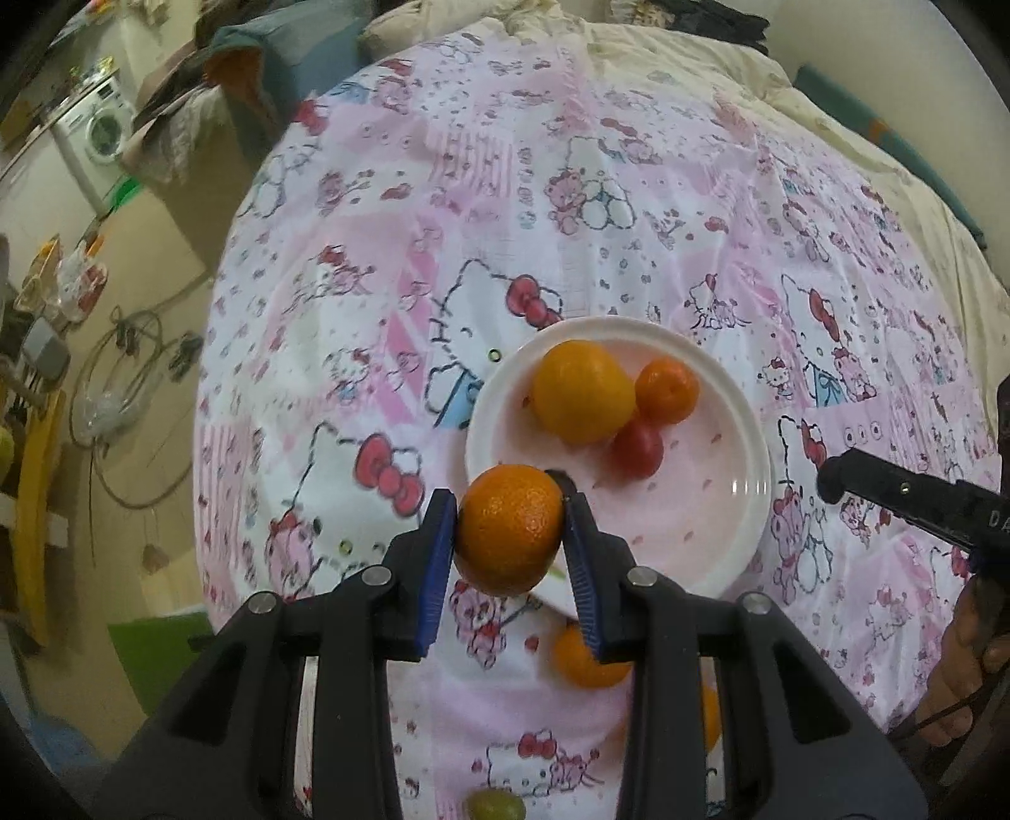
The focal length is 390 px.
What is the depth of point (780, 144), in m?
0.472
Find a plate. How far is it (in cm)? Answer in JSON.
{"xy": [692, 522], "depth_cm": 22.5}
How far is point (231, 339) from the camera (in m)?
0.252
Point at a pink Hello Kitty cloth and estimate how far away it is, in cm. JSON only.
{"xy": [485, 189], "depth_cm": 31.5}
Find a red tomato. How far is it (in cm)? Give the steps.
Pixel: (636, 448)
Edges: (618, 470), (658, 430)
Size in the image = √((658 − 618)² + (470 − 430)²) = 57 px
Real size ≈ 3.4 cm
Depth = focal length × real size ÷ size in the image = 390 × 3.4 ÷ 57 = 23.3 cm
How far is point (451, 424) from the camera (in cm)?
22.7
